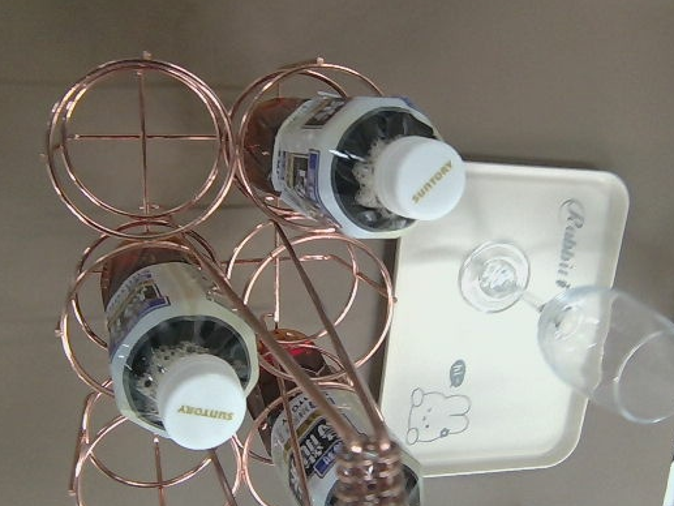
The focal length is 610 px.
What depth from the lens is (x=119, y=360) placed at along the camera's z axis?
0.912 feet

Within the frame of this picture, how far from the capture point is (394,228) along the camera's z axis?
29.6 cm

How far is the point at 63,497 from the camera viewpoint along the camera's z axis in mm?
522

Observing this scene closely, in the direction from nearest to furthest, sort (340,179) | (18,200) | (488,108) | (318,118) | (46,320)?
(340,179), (318,118), (18,200), (46,320), (488,108)

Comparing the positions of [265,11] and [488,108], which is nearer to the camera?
[265,11]

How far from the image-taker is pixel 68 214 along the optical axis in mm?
458

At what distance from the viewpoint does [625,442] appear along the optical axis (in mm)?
682

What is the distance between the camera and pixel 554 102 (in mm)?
540

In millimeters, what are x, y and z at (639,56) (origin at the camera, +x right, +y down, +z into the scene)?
(273, -177, 549)

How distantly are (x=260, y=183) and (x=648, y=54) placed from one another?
38.6 cm

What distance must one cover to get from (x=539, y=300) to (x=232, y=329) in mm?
395

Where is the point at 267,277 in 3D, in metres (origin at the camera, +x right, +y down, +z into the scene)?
(-0.059, 0.021, 0.516)

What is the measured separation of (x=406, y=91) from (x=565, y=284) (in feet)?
0.828

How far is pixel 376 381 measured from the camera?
574 mm

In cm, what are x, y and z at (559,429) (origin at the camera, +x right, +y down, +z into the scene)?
(23.6, 18.7, 65.0)

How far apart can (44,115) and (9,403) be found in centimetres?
23.4

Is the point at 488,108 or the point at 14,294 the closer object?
the point at 14,294

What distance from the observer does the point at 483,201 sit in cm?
54.7

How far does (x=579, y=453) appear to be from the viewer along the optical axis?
0.669 meters

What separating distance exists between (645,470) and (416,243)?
0.416 metres

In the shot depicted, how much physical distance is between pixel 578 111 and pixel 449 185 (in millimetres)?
342

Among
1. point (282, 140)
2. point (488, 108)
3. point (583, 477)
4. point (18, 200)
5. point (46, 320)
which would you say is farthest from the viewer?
point (583, 477)

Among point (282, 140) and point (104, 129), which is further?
point (104, 129)
